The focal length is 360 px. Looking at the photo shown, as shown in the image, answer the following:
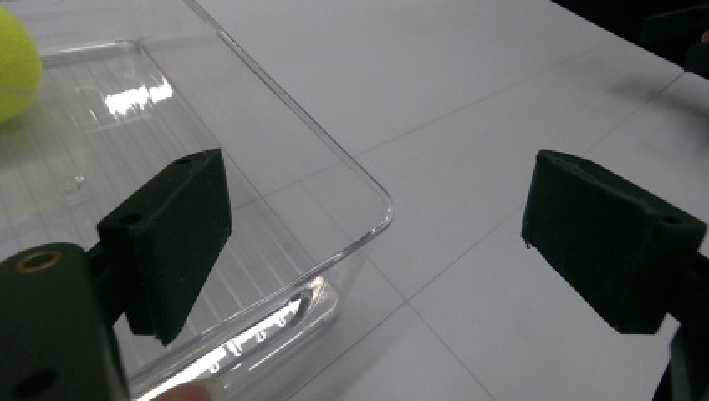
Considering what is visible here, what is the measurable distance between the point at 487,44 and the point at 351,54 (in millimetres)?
177

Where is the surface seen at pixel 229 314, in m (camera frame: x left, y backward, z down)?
(0.053, -0.153, 0.048)

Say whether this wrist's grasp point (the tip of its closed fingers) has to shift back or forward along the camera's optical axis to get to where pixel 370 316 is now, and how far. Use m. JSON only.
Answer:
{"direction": "forward", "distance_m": 0.059}

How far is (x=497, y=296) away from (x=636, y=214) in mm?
134

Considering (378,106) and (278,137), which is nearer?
(278,137)

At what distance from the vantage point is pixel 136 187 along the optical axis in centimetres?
18.1

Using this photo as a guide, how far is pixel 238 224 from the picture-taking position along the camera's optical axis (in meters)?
0.182

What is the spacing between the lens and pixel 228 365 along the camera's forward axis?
0.140m

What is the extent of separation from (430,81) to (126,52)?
0.235m

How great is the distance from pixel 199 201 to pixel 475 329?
0.146 meters

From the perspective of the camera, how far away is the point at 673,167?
1.046ft

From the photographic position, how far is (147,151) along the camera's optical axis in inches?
7.79

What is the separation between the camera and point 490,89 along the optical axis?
33.7cm

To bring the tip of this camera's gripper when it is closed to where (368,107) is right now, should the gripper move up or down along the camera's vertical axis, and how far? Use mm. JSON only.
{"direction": "up", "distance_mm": 65}

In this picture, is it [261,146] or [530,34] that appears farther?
[530,34]

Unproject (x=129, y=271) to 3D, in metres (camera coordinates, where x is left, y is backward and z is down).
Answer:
(0.041, -0.066, 0.013)

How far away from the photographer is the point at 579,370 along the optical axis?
6.85 inches

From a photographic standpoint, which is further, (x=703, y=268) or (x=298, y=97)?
(x=298, y=97)

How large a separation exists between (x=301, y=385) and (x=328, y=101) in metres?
0.191

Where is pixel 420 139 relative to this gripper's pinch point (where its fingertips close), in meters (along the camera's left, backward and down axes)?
(-0.043, -0.155, -0.040)

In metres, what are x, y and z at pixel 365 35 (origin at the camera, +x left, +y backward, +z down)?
(-0.010, -0.347, -0.159)

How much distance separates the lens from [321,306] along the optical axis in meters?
0.164

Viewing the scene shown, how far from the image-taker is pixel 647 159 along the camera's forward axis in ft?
1.043

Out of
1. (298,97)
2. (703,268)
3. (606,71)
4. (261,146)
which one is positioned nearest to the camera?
(703,268)

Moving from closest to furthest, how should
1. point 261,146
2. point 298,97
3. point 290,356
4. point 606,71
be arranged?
1. point 290,356
2. point 261,146
3. point 298,97
4. point 606,71

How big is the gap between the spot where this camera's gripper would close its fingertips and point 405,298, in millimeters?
90

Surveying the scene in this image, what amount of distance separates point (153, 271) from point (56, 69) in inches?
9.19
